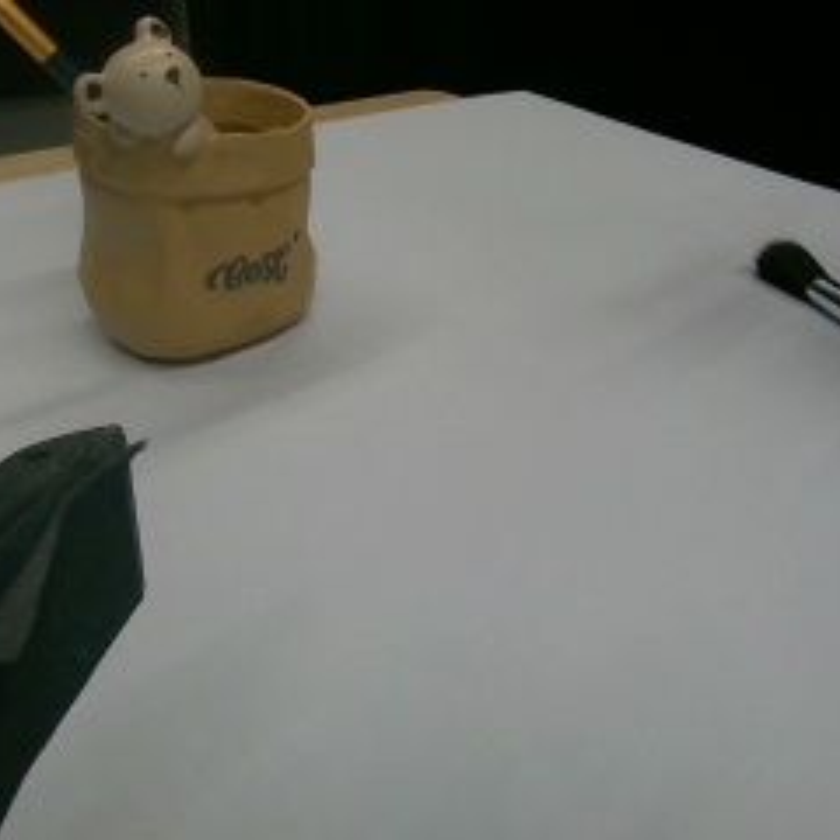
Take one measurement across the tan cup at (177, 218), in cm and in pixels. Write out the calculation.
Actual size ≈ 7.2 cm
Edge pixels: (85, 218), (306, 218)
Size in the image = 306 - 85 = 221 px
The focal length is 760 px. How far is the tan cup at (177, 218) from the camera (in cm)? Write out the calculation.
Distance = focal length * actual size / size in the image = 760 * 7.2 / 221 = 24.8 cm
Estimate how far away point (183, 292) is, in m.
0.247
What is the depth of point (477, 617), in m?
0.189
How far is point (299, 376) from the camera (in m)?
0.268
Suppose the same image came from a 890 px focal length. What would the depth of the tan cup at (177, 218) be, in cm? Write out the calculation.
Distance = focal length * actual size / size in the image = 890 * 7.2 / 221 = 29.0 cm
